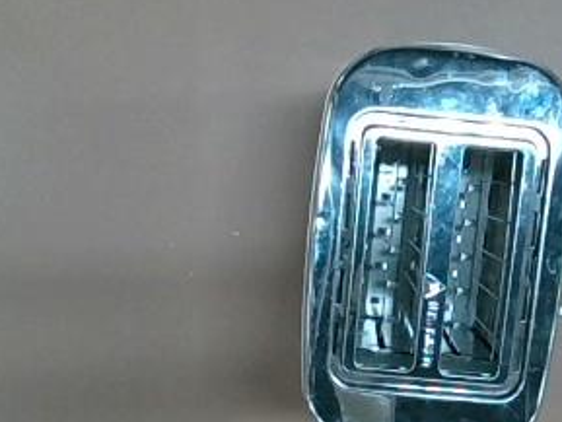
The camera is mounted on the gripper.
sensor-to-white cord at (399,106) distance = no white cord visible
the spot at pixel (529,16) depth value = 599mm
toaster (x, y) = (440,277)
